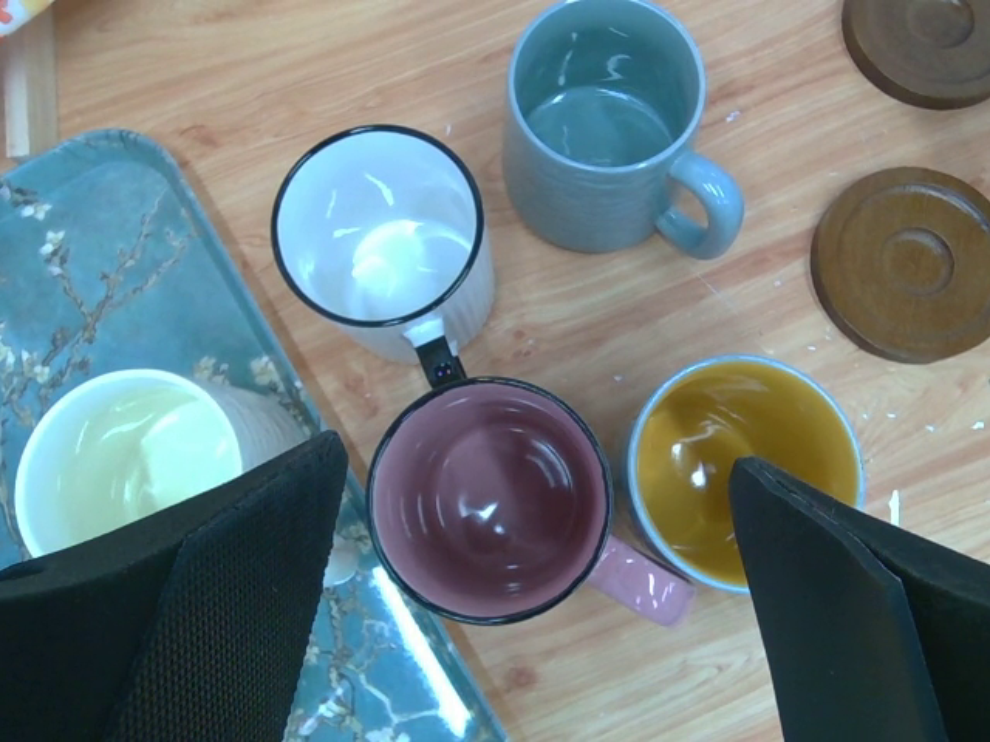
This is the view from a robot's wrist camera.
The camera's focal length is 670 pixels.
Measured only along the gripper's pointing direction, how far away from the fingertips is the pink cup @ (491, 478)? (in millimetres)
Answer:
Around 98mm to go.
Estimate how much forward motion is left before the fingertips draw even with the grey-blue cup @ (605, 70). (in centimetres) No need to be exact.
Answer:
27cm.
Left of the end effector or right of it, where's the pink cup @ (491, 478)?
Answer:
I'd say left.
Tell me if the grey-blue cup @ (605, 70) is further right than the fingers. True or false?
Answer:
True.
